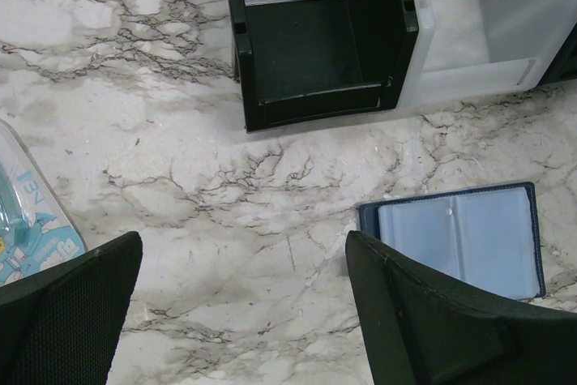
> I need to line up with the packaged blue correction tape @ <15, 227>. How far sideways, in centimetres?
18.2 centimetres to the left
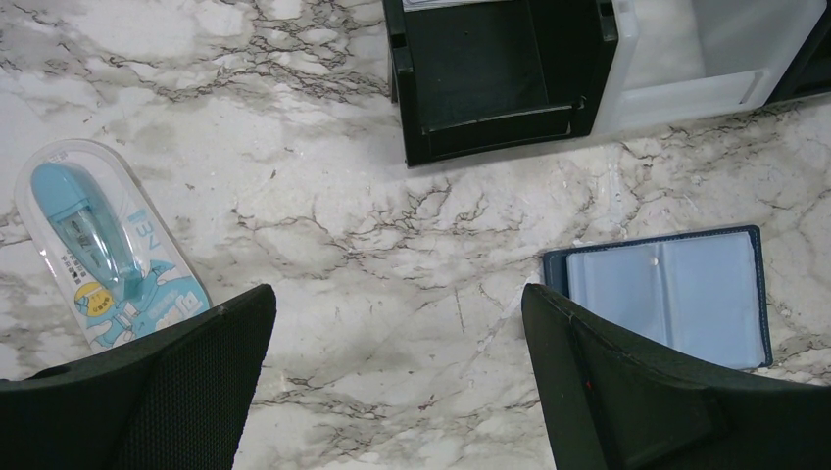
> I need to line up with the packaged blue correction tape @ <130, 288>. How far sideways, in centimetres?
17.9 centimetres to the left
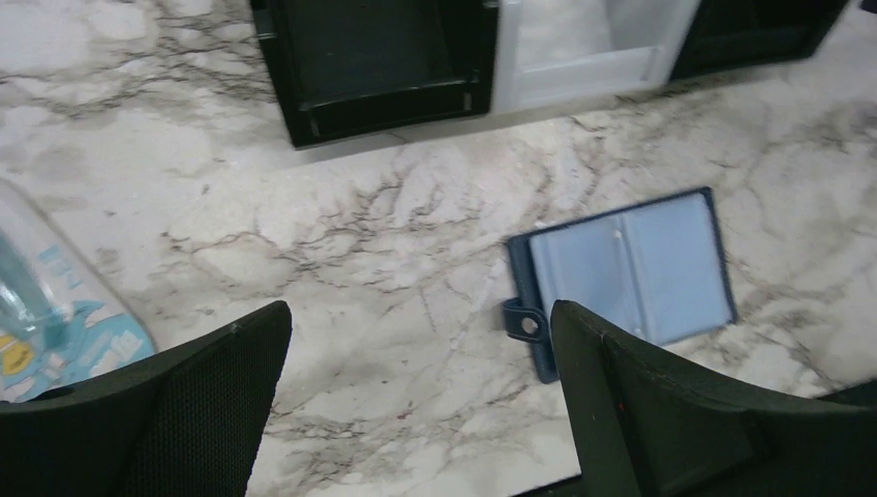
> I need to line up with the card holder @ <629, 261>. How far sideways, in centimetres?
13.8 centimetres to the right
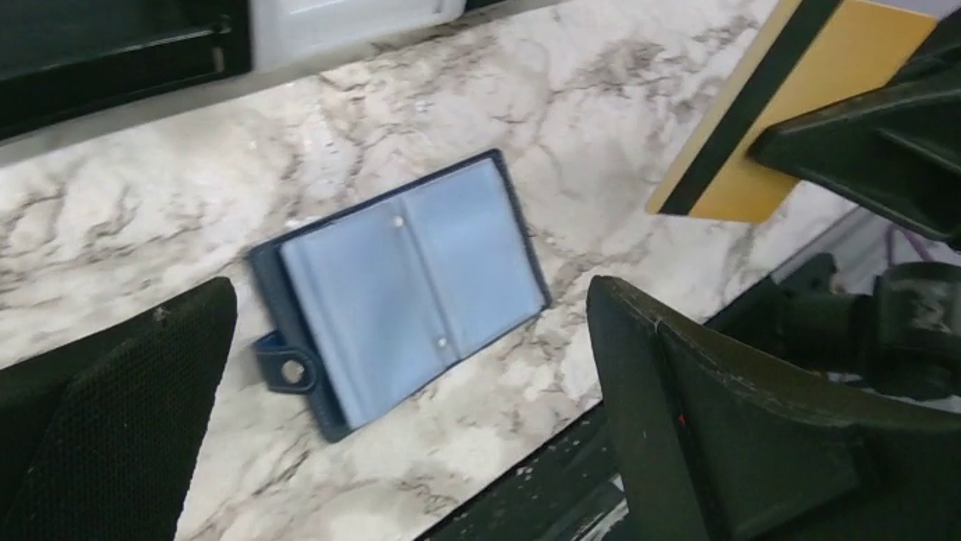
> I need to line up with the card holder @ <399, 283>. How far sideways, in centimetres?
1.3 centimetres to the left
